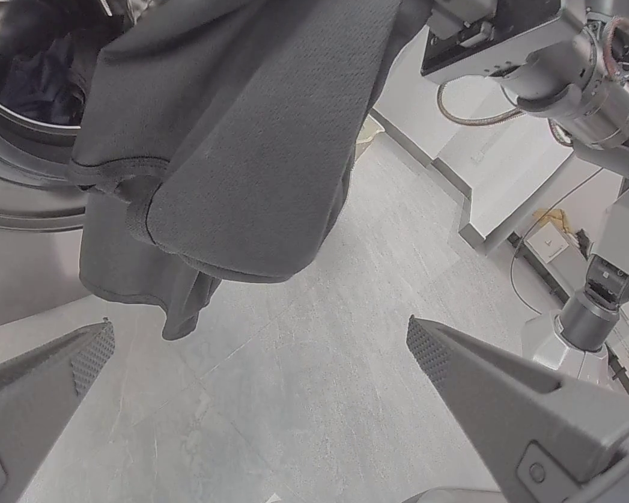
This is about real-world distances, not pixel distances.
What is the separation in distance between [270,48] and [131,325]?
0.546 meters

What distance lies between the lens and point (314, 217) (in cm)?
14.3

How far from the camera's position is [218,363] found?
0.575 metres

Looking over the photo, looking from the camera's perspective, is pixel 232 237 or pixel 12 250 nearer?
pixel 232 237

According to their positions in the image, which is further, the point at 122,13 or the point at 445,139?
the point at 445,139

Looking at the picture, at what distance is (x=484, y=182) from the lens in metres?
2.235

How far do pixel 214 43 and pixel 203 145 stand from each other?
0.049 m

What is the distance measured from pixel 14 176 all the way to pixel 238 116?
0.241m

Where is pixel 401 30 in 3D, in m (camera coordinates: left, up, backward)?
(-0.043, 0.093, -0.114)

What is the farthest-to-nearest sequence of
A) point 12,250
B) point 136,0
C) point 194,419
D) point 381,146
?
point 381,146 → point 194,419 → point 136,0 → point 12,250

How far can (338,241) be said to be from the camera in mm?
1067

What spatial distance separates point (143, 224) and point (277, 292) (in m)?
0.639

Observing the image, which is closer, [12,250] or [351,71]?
[351,71]

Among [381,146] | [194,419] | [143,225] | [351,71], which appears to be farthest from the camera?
[381,146]

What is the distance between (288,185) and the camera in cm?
13.2

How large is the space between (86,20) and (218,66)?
0.408 metres

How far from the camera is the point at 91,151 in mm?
142

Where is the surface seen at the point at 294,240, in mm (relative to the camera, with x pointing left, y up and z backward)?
(10, 5, -149)

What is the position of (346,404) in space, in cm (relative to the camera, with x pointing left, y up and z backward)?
(-7.7, -34.2, -69.8)

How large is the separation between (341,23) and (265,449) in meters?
0.627

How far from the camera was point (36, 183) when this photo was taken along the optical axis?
0.215 meters

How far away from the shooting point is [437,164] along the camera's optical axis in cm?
255.0

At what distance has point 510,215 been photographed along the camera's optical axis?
1699mm
